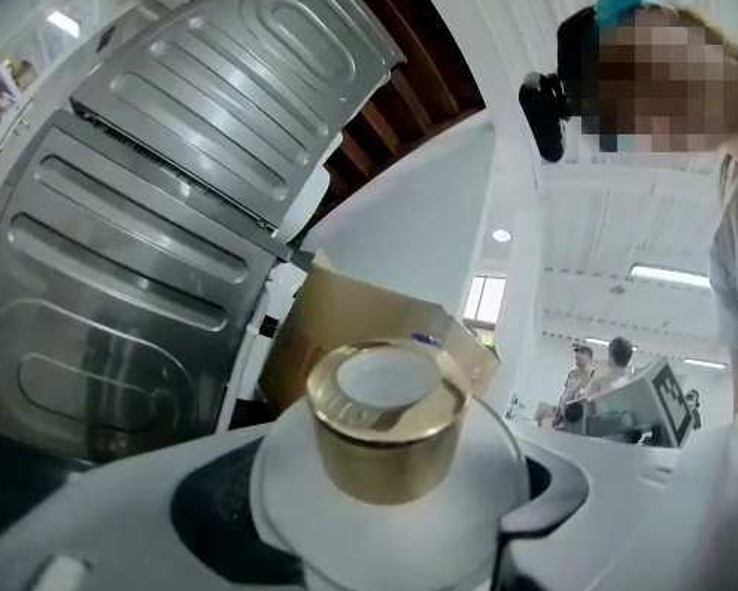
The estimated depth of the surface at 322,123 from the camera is 46.5 cm.
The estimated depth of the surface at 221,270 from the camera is 36.9 cm.
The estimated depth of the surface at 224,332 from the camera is 38.1 cm.
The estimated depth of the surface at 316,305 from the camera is 62.0 cm.
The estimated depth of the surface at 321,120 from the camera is 46.2 cm.
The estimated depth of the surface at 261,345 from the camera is 100.0 cm.
